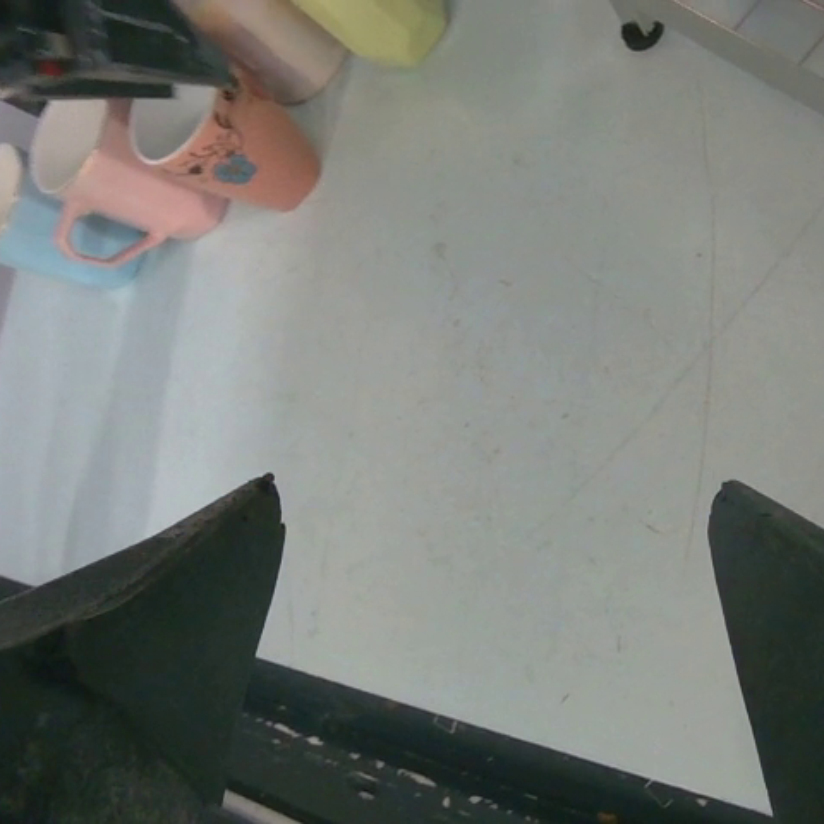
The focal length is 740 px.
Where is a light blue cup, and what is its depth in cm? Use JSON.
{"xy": [7, 215], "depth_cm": 52.7}
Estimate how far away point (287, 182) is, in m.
0.503
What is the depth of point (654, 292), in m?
0.385
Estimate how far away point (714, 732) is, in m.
0.332
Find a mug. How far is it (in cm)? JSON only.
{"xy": [220, 138], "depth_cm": 44.0}
